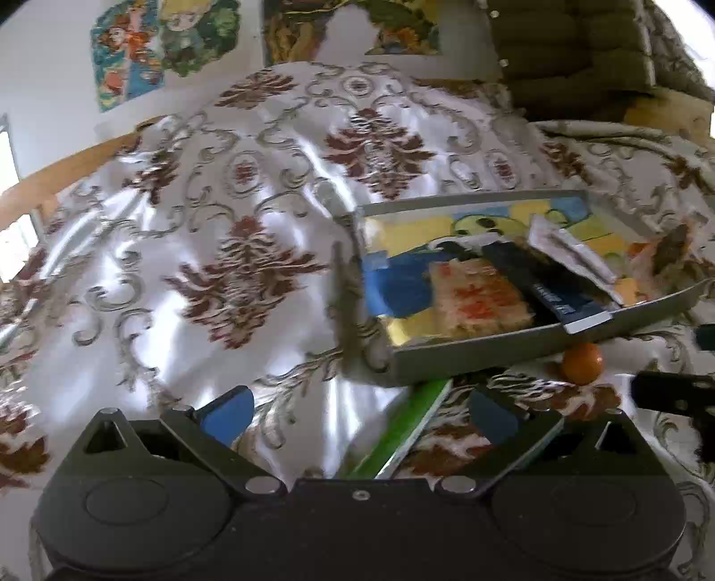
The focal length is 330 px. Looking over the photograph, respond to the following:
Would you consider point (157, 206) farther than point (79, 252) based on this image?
Yes

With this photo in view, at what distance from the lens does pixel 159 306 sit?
0.252 meters

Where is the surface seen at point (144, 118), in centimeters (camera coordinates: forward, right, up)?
(73.5, -66.2, 57.9)

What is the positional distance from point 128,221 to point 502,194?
19.02 inches

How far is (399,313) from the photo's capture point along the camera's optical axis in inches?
10.26

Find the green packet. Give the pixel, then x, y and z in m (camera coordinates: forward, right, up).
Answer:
(402, 428), at (0.186, 0.024, -0.070)

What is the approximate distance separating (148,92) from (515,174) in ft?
3.324

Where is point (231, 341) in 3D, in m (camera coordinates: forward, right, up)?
(0.252, -0.104, -0.026)

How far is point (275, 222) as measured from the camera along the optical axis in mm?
381

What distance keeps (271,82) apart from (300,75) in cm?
6.0

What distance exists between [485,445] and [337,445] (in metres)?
0.084

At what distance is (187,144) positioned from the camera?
46.7 cm

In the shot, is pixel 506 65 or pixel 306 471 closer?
pixel 306 471

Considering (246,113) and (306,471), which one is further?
(246,113)

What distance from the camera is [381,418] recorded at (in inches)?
7.78

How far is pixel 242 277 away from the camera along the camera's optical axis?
0.322m

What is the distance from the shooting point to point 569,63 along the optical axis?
0.479 metres

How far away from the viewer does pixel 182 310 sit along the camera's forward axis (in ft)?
0.879
